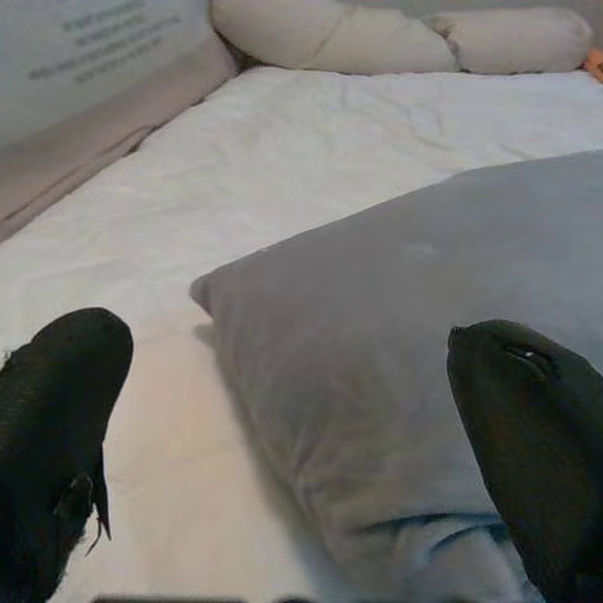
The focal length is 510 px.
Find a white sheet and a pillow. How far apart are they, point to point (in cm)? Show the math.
White sheet: at (287, 151), depth ≈ 68.8 cm
Pillow: at (504, 40), depth ≈ 98.0 cm
Gap in the image plane ≈ 53.4 cm
Depth gap = 98.0 − 68.8 = 29.2 cm
Straight-line distance = √(gap in the image plane² + depth gap²) = √(53.4² + 29.2²) = 60.9 cm
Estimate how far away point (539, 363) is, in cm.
7.7
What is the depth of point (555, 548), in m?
0.07
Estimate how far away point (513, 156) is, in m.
0.68
